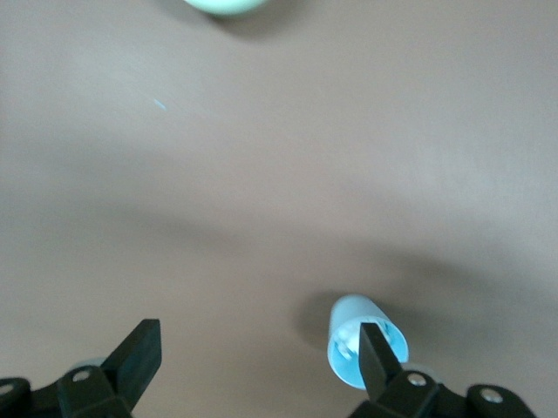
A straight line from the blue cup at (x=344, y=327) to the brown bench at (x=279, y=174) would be 18 centimeters long.
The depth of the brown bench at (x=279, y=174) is 39 centimeters.
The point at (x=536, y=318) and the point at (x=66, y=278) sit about 57 centimeters from each other.
